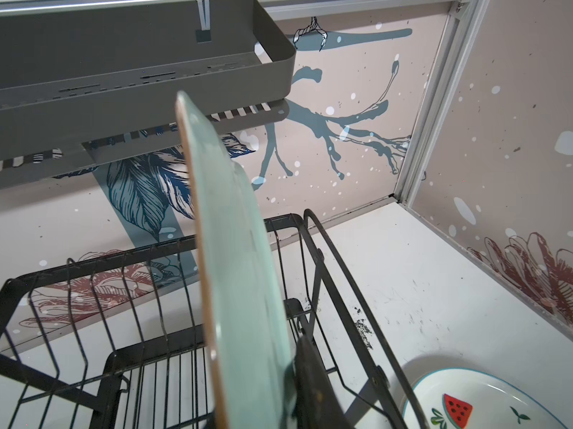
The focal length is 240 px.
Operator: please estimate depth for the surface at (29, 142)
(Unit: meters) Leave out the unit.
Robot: 0.162
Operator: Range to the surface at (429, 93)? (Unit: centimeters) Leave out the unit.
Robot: 52.4
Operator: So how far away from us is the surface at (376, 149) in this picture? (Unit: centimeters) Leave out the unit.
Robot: 57.3
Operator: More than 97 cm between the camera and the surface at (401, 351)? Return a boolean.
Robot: false
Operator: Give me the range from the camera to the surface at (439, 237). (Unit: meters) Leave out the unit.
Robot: 0.563
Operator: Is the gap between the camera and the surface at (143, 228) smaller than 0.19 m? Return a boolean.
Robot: false
